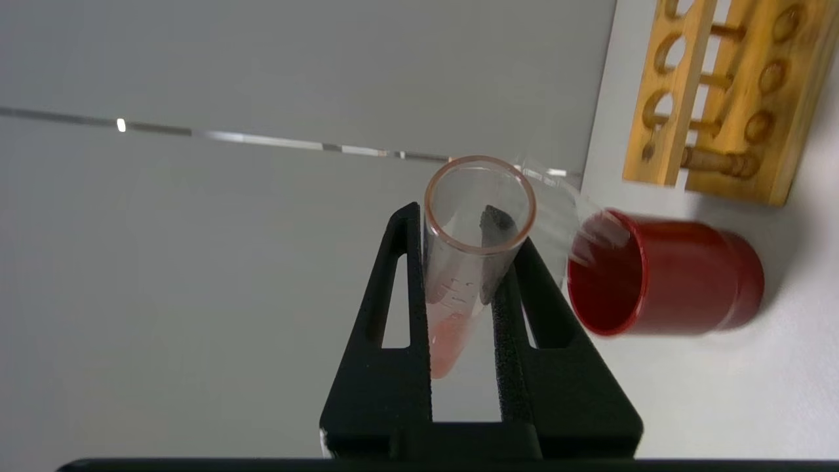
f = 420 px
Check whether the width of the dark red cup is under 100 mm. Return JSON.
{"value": true}
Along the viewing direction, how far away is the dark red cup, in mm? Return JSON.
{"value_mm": 241}
